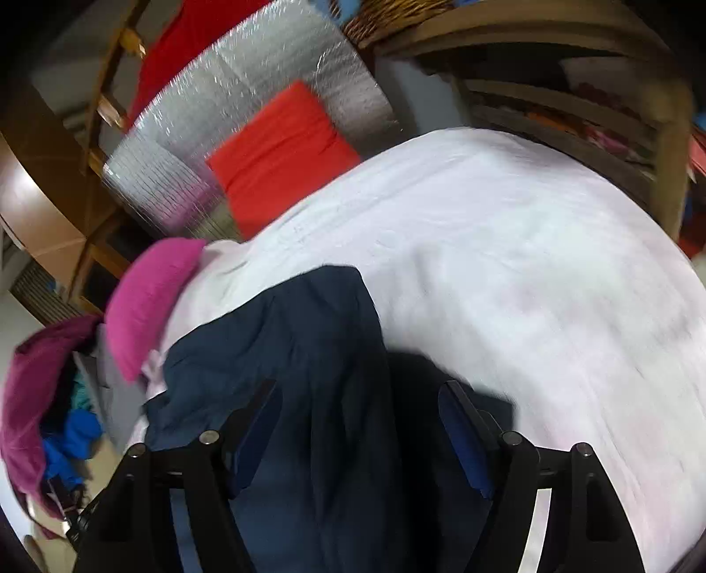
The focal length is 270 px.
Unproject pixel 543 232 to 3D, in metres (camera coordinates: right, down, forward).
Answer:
(0.195, -0.083, 0.229)

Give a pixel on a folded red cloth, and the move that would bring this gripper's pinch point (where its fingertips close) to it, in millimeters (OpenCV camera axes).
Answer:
(282, 159), offset (-206, -448, 504)

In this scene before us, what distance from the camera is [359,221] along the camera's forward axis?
0.406m

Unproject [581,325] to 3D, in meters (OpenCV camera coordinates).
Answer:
(0.184, 0.012, 0.167)

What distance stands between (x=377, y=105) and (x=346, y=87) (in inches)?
4.68

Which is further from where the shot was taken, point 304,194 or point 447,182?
point 304,194

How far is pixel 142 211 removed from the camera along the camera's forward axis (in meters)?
0.759

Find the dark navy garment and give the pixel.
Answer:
(318, 352)

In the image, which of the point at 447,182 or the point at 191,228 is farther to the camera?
the point at 191,228

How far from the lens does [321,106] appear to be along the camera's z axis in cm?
62.6

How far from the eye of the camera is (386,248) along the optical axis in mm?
338

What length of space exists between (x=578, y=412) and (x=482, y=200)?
26.6 centimetres

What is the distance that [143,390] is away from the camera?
57.5cm

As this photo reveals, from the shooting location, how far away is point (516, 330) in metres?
0.200

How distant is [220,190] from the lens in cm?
82.0

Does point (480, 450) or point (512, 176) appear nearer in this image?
point (480, 450)

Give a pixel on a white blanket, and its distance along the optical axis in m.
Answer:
[529,264], 0.221 m

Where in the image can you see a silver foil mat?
[247,88]

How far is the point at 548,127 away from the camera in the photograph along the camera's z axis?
0.439 metres

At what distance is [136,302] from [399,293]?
1.898 ft

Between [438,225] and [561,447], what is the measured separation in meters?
0.275

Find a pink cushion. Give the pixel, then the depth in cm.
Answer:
[146,303], 47.6 cm
